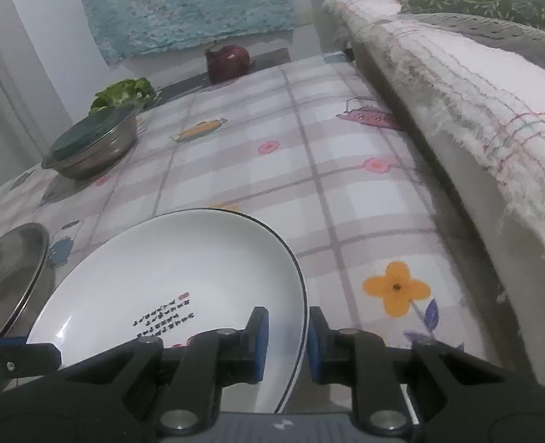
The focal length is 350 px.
Which one is more in the foreground, point (280, 68) or point (225, 342)? point (225, 342)
Which one is more in the foreground, point (263, 23) or point (380, 156)? point (380, 156)
Which one is more in the foreground, point (357, 225) or point (315, 172)? point (357, 225)
Point (357, 225) to point (476, 55), how far, in centimeters? Just the number. 20.6
What distance is point (476, 55) from the camera at, in centimeters? Just the number. 25.8
